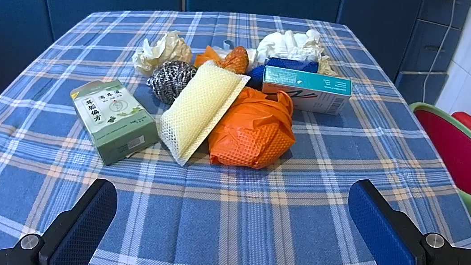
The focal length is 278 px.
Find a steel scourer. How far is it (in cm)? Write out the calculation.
Position in the image: (170, 77)
Edges: (155, 97), (183, 61)
Apparent size = sqrt((183 - 155)^2 + (97 - 61)^2) = 46 px
True size: about 4.6 cm
Depth = focal length * true size / apparent size = 278 * 4.6 / 46 = 27.8 cm
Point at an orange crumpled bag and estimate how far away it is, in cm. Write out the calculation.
Position in the image: (253, 133)
Edges: (217, 123), (293, 133)
Apparent size = sqrt((293 - 217)^2 + (133 - 123)^2) = 77 px
True size: about 6.4 cm
Depth = focal length * true size / apparent size = 278 * 6.4 / 77 = 23.1 cm
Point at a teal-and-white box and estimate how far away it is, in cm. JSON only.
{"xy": [307, 91], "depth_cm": 26.1}
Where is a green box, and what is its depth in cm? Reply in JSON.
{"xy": [114, 122], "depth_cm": 22.2}
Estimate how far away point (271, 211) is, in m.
0.195
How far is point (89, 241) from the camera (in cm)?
7.8
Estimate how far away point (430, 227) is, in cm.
17.9
